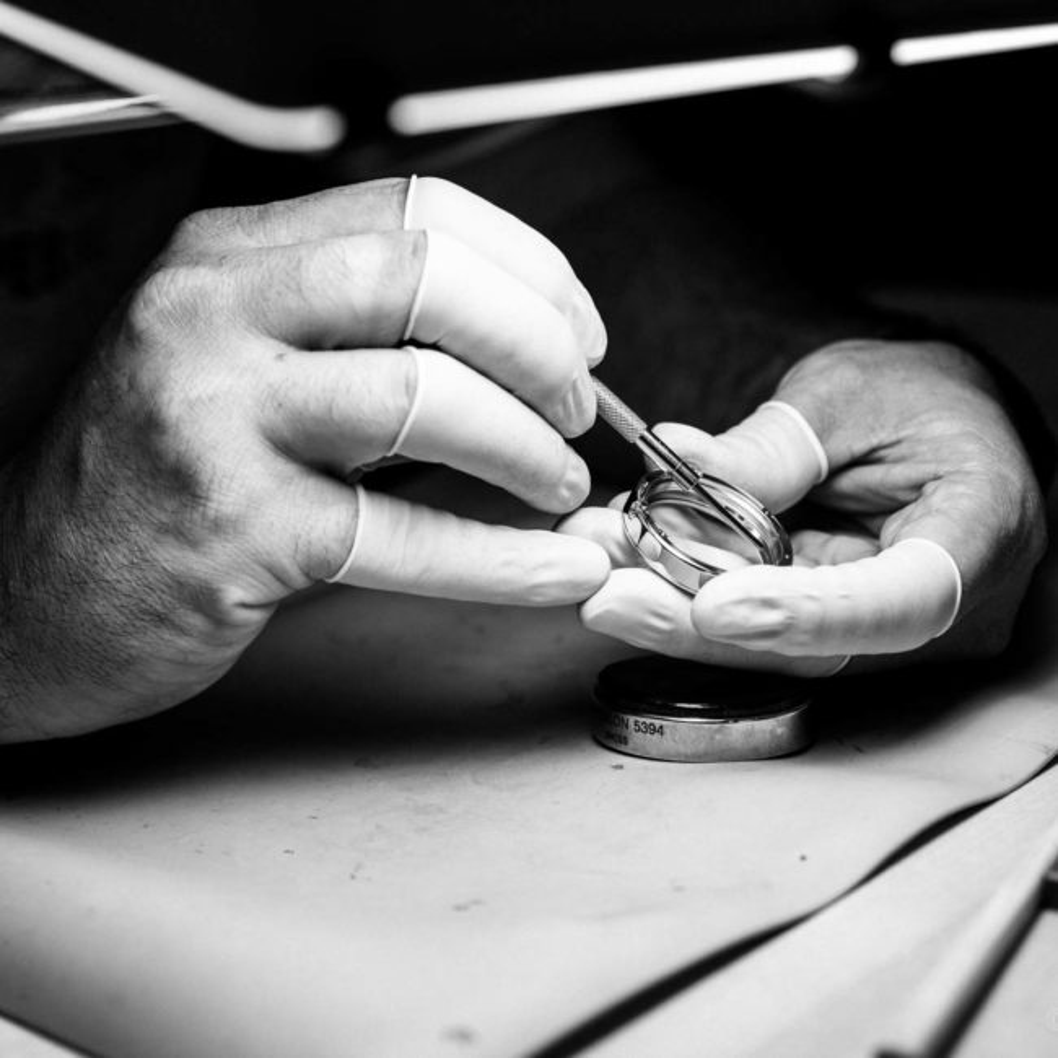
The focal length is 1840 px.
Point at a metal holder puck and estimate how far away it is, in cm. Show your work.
Pixel: (699, 712)
Edges: (596, 703), (808, 720)
Apparent size = √((808 - 596)² + (720 - 703)²) = 213 px
True size ≈ 5.1 cm
Depth = focal length · true size / apparent size = 1840 · 5.1 / 213 = 44.1 cm
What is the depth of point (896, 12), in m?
0.60
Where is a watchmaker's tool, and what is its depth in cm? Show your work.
Pixel: (689, 511)
Edges: (594, 383), (785, 565)
Apparent size = √((785 - 594)² + (565 - 383)²) = 264 px
True size ≈ 6.4 cm
Depth = focal length · true size / apparent size = 1840 · 6.4 / 264 = 44.6 cm
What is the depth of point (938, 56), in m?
0.60
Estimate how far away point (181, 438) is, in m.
0.41
